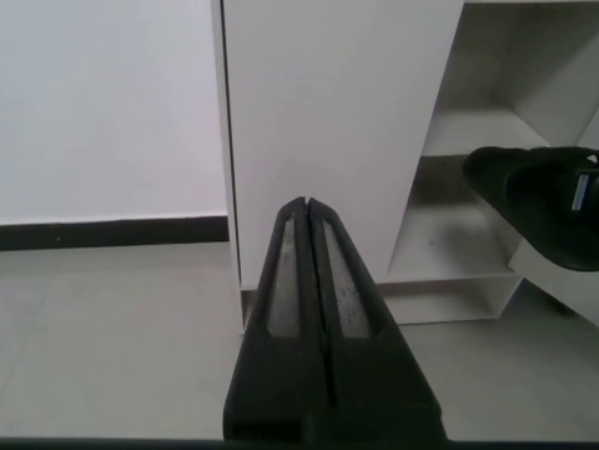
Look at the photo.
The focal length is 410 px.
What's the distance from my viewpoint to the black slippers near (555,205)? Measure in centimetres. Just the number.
37.7
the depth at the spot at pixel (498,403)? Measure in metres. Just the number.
0.638
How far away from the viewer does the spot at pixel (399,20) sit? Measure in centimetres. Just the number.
37.8
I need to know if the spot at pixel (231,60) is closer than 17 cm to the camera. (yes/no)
No
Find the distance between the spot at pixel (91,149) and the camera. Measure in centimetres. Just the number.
65.3
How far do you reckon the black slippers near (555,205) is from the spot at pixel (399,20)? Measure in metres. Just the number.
0.219
